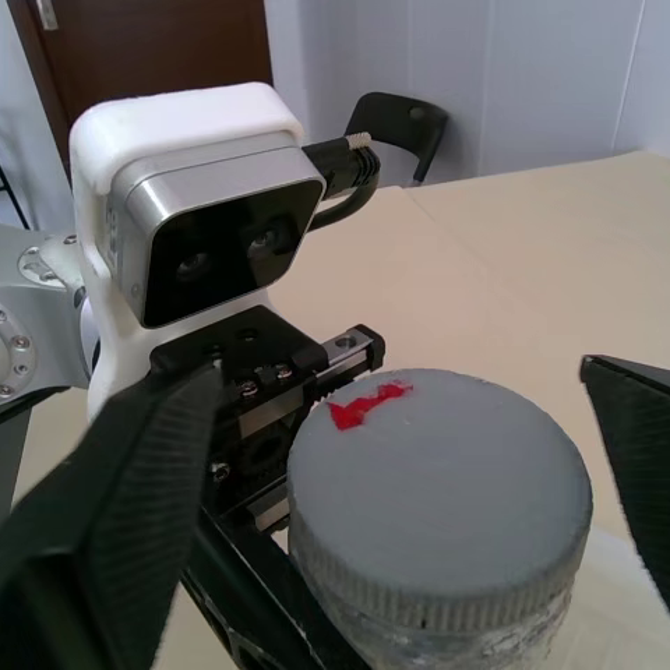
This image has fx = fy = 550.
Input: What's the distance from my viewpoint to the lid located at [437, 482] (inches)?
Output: 3.2 in
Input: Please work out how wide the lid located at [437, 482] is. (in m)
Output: 0.043 m
